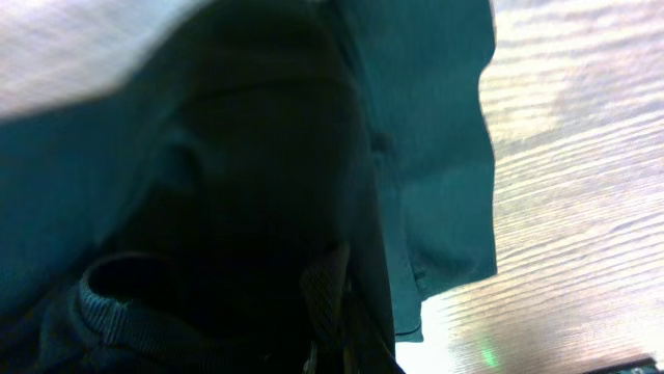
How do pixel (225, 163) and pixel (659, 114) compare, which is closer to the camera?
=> pixel (225, 163)
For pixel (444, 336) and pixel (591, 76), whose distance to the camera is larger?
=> pixel (444, 336)
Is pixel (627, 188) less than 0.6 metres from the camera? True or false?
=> true
